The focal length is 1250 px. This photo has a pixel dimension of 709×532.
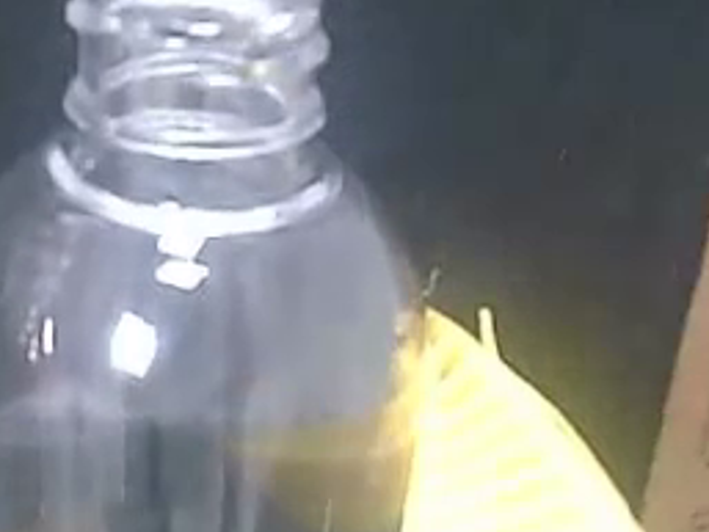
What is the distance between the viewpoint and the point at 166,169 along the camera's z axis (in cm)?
10.1

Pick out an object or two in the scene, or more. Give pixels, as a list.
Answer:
- clear bottle [175, 442]

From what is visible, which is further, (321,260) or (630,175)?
(630,175)

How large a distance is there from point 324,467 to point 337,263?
0.017 m

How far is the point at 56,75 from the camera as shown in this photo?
0.218m

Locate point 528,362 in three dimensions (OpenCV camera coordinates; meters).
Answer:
(0.030, 0.017, 0.230)

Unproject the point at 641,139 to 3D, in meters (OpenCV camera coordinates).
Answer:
(0.055, -0.025, 0.254)

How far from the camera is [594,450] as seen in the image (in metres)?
0.229

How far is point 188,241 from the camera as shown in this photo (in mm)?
101

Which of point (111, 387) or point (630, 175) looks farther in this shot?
point (630, 175)

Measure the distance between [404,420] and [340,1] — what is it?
14.6cm

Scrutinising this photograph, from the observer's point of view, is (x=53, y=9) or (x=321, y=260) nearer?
(x=321, y=260)

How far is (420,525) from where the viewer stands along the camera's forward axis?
0.105m

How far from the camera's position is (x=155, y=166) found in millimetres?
101

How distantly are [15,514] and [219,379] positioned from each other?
0.82 inches

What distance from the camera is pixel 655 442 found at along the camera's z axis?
0.233 metres

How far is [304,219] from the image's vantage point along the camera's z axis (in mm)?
104
